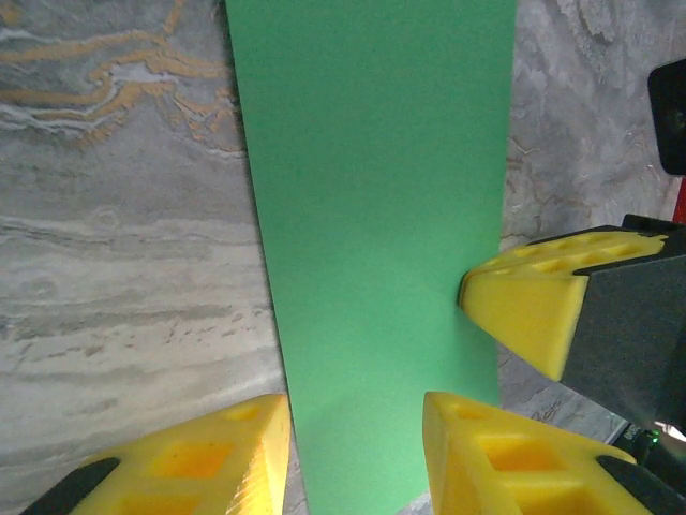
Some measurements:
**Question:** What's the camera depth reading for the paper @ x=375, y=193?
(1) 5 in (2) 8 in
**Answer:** (1)

